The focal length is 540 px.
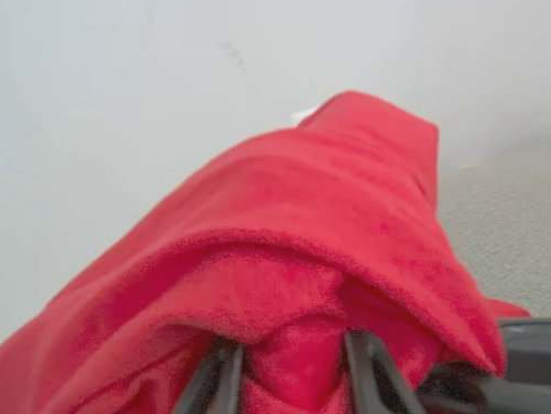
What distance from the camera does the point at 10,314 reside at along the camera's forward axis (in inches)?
26.60

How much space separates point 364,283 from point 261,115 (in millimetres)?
696

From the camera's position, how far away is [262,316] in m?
0.092

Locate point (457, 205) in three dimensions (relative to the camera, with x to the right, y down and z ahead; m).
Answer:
(0.200, 0.000, 0.599)

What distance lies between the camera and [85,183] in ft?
2.201

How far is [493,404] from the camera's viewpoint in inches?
3.80

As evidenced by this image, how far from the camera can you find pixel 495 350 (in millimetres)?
102

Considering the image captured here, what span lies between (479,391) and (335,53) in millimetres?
755

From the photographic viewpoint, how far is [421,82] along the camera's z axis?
943mm

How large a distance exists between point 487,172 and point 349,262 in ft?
2.063

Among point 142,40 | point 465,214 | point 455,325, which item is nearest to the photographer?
point 455,325

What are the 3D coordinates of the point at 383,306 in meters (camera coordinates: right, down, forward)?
(0.020, 0.019, 0.100)

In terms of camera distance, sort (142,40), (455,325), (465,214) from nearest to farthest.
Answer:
(455,325) → (465,214) → (142,40)

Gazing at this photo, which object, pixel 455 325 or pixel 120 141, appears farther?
pixel 120 141

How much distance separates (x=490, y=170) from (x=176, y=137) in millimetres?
394

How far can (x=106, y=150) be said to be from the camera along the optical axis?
67.0 centimetres

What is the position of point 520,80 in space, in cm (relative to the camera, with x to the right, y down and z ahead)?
(48.4, -24.6, 111.1)

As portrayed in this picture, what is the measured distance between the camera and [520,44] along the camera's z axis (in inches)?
41.48

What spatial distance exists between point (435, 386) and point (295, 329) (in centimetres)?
3.3

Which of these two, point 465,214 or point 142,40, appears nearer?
point 465,214

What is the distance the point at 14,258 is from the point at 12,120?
168mm

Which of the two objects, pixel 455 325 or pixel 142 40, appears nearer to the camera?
pixel 455 325

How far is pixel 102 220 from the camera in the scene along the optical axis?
70.6 centimetres
